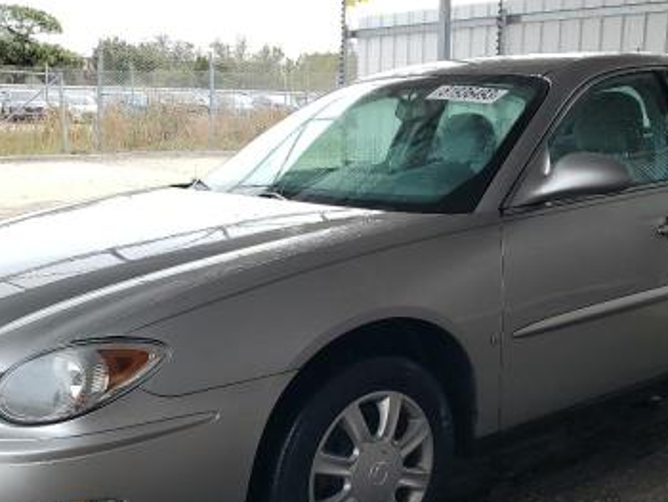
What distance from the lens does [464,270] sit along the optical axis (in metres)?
3.00

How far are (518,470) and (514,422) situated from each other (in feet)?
2.00

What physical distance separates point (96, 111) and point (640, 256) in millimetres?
19543

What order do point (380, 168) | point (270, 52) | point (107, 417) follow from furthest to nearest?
point (270, 52) → point (380, 168) → point (107, 417)

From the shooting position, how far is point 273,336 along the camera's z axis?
101 inches

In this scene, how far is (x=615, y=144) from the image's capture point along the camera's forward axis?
361cm

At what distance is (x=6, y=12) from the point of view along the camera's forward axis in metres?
45.6

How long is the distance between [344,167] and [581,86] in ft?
2.90

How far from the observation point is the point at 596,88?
3.59m

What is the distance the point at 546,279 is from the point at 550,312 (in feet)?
0.36

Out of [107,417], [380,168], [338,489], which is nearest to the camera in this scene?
[107,417]

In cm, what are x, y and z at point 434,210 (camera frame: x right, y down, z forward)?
(32, -12, 314)

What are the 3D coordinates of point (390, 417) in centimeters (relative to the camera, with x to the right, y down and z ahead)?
(16, 48, 286)

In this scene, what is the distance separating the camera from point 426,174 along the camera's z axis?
3.37 metres

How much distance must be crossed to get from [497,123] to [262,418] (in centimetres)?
144

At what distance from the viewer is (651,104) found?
3791 mm

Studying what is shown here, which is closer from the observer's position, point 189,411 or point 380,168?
point 189,411

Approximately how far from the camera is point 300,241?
288 cm

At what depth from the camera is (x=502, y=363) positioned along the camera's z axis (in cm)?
311

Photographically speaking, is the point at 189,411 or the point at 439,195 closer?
the point at 189,411

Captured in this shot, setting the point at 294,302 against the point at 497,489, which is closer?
the point at 294,302

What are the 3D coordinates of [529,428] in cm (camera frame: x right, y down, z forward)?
(66, 60, 330)

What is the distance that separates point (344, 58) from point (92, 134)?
11630mm
